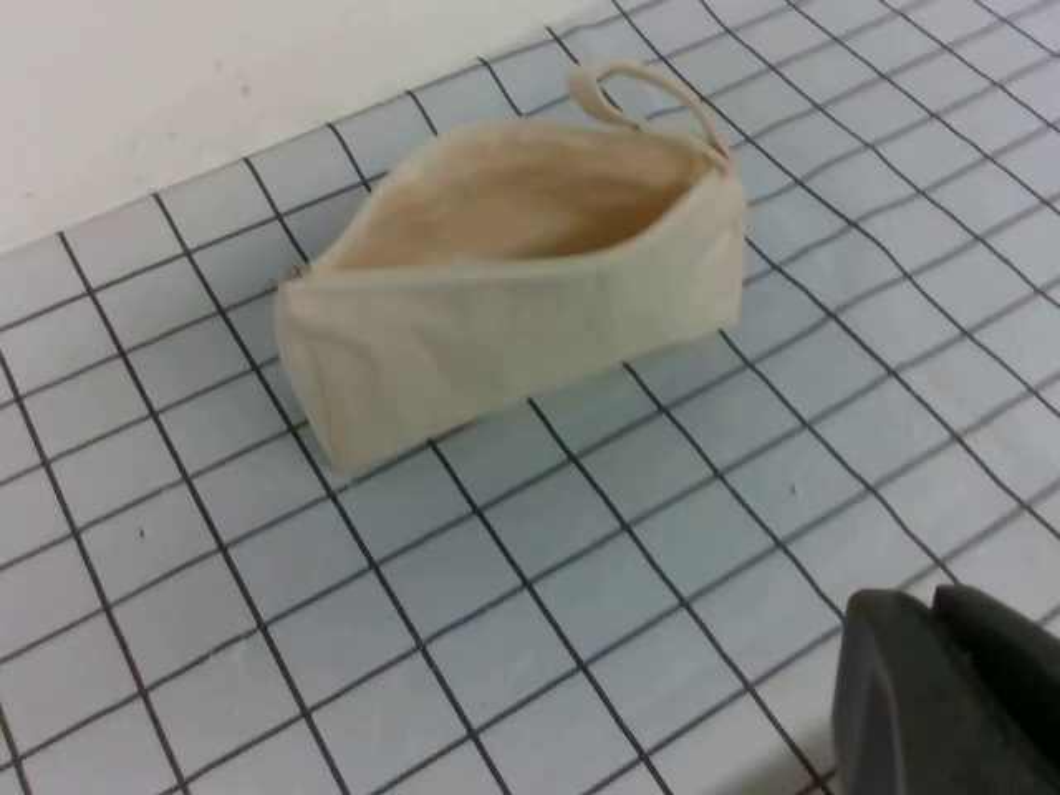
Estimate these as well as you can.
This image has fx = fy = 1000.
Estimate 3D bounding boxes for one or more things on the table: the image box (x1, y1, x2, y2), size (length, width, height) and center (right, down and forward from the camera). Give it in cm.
- beige fabric pouch: [275, 65, 747, 469], [27.8, 13.7, 10.2], [2.5, -7.6, 45.1] cm

